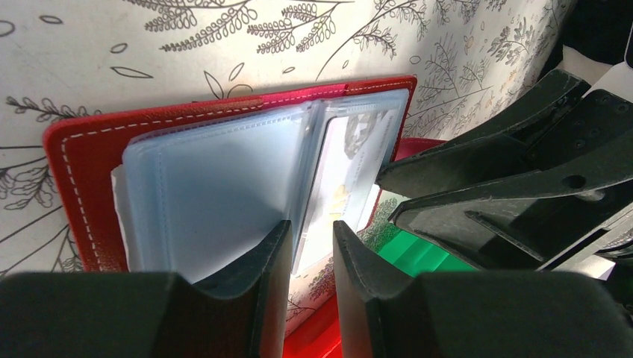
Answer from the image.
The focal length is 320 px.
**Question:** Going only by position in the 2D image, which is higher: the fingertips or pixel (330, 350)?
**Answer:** In the 2D image, the fingertips appear higher than pixel (330, 350).

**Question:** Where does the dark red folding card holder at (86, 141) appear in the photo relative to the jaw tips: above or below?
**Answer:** In the photo, the dark red folding card holder at (86, 141) is above the jaw tips.

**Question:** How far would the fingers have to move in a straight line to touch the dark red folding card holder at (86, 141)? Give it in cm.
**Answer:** Measured at the fingertips, my distance to the dark red folding card holder at (86, 141) is 9.5cm.

